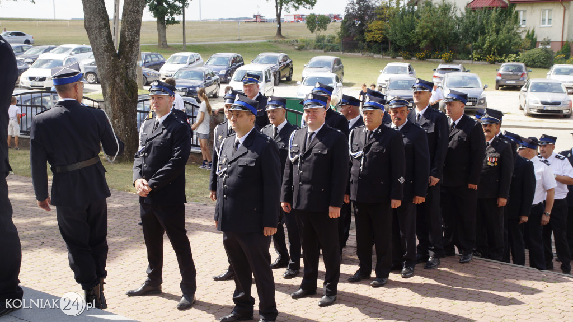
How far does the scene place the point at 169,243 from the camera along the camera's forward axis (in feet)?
24.9

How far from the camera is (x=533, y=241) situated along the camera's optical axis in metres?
8.09

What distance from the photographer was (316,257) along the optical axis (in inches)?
224

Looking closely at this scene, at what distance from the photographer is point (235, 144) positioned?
16.7ft

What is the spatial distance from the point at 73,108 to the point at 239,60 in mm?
30724

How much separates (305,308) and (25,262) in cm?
363

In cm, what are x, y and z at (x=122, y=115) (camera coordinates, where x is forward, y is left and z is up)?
(1319, 405, 112)

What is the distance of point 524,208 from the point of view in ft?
25.5

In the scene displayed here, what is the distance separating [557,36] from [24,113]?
47.4m

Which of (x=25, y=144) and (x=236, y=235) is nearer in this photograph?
(x=236, y=235)

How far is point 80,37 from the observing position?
61.2 metres

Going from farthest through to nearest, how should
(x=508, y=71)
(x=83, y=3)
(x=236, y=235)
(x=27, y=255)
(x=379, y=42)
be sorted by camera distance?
(x=379, y=42) → (x=508, y=71) → (x=83, y=3) → (x=27, y=255) → (x=236, y=235)

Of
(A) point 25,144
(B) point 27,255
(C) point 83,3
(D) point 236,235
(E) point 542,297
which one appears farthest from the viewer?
(A) point 25,144

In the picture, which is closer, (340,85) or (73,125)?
(73,125)

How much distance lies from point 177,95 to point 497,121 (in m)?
6.73

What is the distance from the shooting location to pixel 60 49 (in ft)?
116

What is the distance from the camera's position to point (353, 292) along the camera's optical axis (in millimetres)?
5906

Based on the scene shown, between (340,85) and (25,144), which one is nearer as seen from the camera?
(25,144)

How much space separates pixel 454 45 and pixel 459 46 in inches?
25.5

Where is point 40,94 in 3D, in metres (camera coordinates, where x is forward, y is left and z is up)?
(15.58, 7.18, 1.93)

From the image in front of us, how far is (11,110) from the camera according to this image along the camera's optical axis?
555 inches

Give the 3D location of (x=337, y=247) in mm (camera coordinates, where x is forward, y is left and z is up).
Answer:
(5629, -540, -916)

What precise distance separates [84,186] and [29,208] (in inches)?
200
